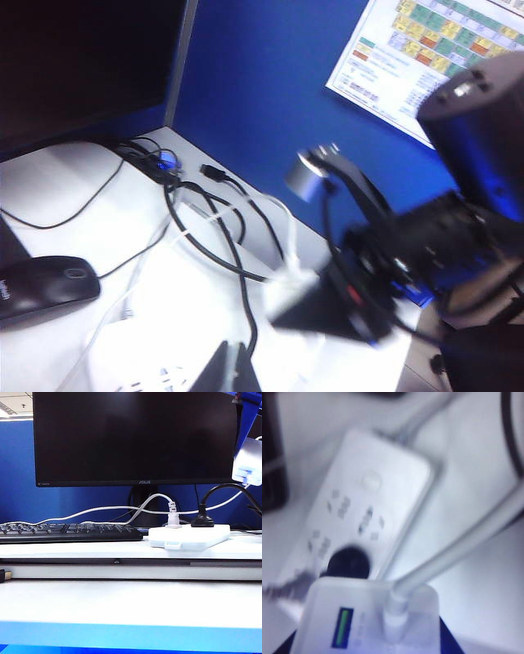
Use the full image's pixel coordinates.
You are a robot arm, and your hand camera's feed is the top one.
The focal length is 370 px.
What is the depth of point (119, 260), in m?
0.436
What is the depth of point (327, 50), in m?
0.506
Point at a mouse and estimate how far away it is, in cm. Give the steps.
Position in the image: (46, 286)
Edges: (37, 257), (51, 310)
Size in pixels = √((51 - 37)² + (310 - 257)²) = 55 px
Physical size ≈ 5.5 cm
Depth = focal length · physical size / size in pixels = 370 · 5.5 / 55 = 37.0 cm
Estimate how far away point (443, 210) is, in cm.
23.5
